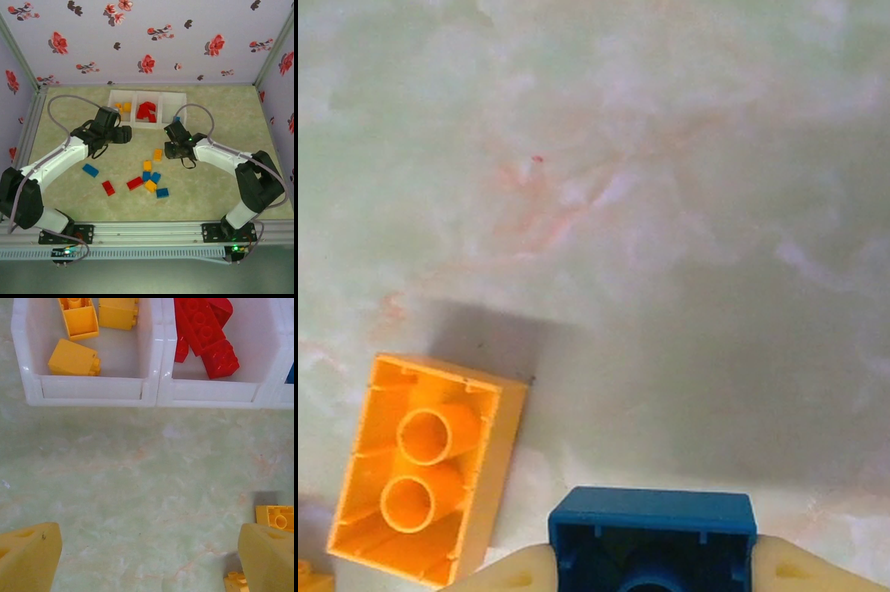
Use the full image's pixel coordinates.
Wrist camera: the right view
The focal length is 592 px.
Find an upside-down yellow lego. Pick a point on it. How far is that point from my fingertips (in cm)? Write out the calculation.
Where the fingertips would meet: at (652, 575), depth ~ 9.3 cm
Upside-down yellow lego: at (430, 468), depth ~ 13.9 cm
Ahead = object depth - fingertip depth = 13.9 - 9.3 = 4.6 cm
Right of the fingertips ~ -5.1 cm
Down from the fingertips ~ -0.7 cm
Straight-line distance = sqrt(ahead**2 + right**2 + down**2) = sqrt(4.6**2 + (-5.1)**2 + (-0.7)**2) = 6.9 cm
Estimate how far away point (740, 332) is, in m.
0.15
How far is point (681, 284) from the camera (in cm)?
15.0
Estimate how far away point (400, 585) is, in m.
0.16
